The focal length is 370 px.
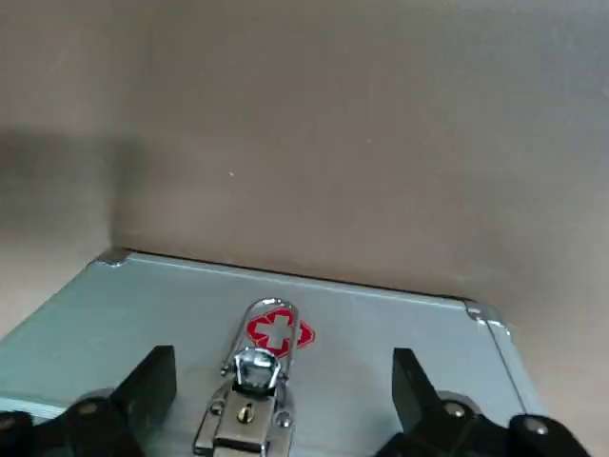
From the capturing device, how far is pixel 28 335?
0.535 ft

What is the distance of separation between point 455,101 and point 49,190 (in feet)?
0.773

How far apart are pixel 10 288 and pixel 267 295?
0.679 ft

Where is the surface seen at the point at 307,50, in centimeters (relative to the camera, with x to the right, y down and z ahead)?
(0.1, -8.5, 17.0)

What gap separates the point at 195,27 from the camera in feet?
0.560

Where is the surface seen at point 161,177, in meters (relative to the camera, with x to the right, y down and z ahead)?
(-0.083, -0.032, 0.210)

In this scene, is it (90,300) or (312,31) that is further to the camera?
(90,300)

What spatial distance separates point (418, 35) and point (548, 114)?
71 millimetres

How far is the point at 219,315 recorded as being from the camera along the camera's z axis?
186 millimetres

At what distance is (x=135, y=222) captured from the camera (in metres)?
0.227

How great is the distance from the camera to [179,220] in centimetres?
22.3

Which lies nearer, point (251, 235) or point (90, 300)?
point (90, 300)

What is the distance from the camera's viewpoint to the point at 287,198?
207mm

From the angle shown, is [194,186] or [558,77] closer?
[558,77]

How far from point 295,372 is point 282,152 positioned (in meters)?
0.109

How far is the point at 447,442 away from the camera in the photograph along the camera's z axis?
0.265 ft

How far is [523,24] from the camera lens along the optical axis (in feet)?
0.506

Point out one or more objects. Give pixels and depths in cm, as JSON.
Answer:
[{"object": "medicine box", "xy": [381, 325], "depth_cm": 19.3}]
